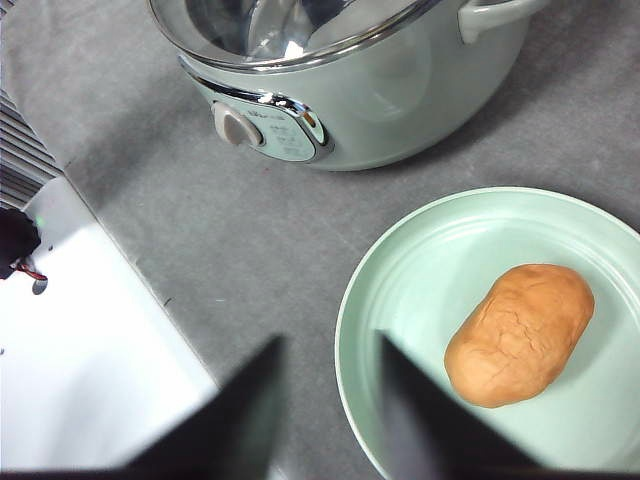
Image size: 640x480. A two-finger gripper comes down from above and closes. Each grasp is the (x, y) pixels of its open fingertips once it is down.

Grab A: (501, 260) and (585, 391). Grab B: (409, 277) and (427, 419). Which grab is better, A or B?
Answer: A

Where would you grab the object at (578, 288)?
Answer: [[465, 297], [581, 384]]

